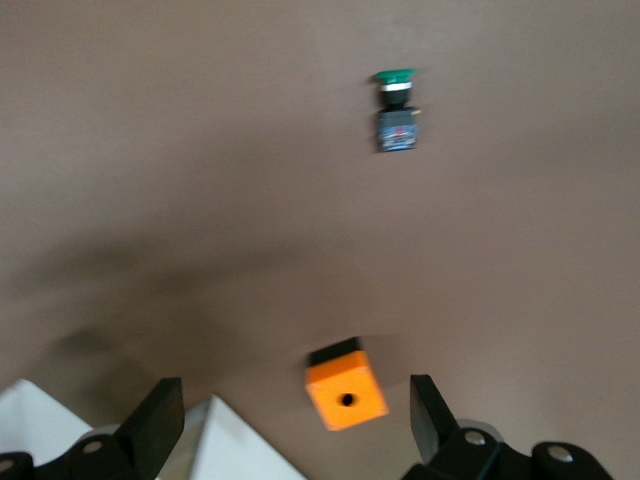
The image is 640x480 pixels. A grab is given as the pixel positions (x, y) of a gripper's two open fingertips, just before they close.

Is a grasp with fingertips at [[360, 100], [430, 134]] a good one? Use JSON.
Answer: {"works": true}

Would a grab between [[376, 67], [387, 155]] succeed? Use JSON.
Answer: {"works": true}

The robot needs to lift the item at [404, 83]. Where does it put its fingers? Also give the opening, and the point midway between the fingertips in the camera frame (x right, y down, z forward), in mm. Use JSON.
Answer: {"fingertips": [[366, 113], [423, 109]], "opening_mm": 60, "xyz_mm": [76, -137, 406]}

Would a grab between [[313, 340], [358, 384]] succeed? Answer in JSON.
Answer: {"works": false, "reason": "finger_hits_object"}

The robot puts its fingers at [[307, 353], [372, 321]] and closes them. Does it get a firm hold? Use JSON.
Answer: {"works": false, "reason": "misses"}

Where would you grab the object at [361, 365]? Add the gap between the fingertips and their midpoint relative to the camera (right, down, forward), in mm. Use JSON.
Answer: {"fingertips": [[305, 378], [371, 354]], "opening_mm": 89, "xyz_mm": [20, 157, 484]}

